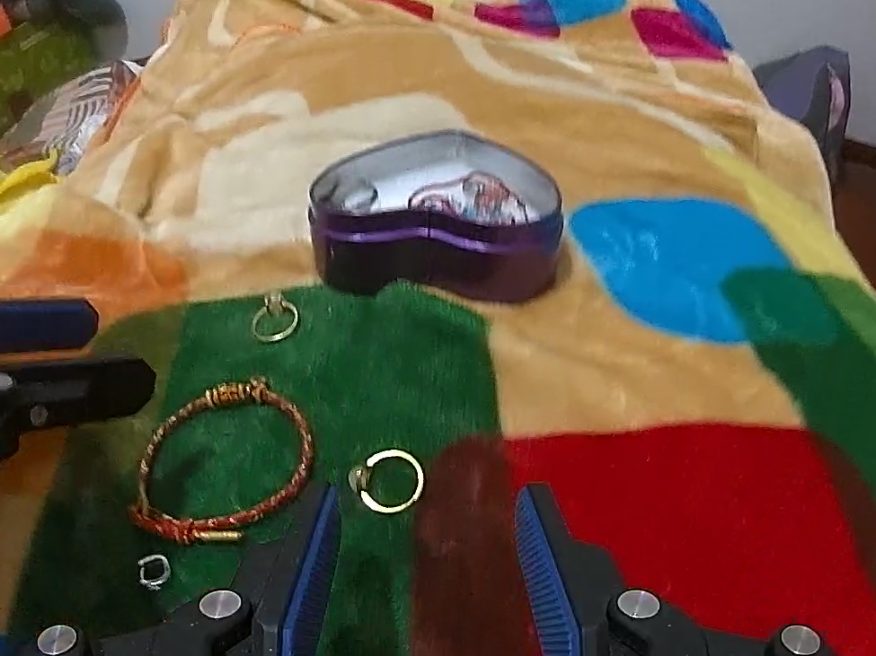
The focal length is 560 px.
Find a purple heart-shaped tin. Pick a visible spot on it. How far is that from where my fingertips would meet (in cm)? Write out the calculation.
Where the fingertips would meet: pixel (424, 516), depth ~ 12.9 cm
Purple heart-shaped tin: pixel (438, 227), depth ~ 19.6 cm
Ahead = object depth - fingertip depth = 19.6 - 12.9 = 6.7 cm
Right of the fingertips ~ 0.6 cm
Down from the fingertips ~ -8.5 cm
Distance = sqrt(ahead**2 + right**2 + down**2) = sqrt(6.7**2 + 0.6**2 + (-8.5)**2) = 10.8 cm
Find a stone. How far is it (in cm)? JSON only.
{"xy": [360, 477], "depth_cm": 15.8}
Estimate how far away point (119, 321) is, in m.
0.205
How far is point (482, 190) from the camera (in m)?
0.227
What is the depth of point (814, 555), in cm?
12.2
